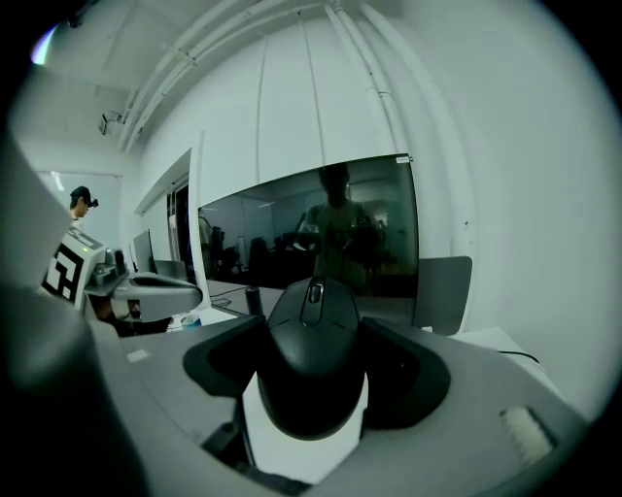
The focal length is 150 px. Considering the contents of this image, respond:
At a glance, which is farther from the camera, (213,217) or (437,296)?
(213,217)

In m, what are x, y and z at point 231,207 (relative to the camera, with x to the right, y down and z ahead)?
(-0.219, -0.107, 0.358)

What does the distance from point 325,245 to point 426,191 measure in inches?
14.71

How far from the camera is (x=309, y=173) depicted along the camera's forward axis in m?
0.27

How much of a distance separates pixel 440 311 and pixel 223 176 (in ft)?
3.39

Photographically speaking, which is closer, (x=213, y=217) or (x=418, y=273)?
(x=418, y=273)

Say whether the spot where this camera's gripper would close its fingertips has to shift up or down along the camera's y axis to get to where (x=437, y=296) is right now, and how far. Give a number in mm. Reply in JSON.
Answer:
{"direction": "down", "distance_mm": 74}

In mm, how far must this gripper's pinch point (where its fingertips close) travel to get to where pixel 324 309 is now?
17

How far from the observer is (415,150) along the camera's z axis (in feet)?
1.18

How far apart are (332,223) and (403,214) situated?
0.407 feet

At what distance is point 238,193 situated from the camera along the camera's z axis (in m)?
0.34

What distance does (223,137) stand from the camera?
63.1 cm

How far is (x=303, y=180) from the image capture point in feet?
0.90

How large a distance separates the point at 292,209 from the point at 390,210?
185 mm

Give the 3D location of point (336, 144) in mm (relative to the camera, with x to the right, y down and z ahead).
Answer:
(83, -368, 458)

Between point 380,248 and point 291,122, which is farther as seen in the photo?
point 291,122

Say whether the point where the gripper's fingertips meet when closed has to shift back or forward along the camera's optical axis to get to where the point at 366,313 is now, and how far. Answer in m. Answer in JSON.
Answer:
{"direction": "forward", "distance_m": 0.155}

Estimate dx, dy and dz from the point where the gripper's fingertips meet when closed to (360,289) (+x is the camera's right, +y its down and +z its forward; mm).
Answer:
(94, 27, 155)

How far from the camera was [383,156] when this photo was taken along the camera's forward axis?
217 mm

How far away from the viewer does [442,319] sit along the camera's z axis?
298 millimetres

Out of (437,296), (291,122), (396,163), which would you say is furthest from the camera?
(291,122)

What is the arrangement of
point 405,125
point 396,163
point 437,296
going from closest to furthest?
point 396,163
point 437,296
point 405,125

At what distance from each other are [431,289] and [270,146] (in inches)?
30.07

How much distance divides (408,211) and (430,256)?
0.917 ft

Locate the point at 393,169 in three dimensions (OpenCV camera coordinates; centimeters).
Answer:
(13.5, -13.2, 21.4)

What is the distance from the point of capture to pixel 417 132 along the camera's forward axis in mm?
348

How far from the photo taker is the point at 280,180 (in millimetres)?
294
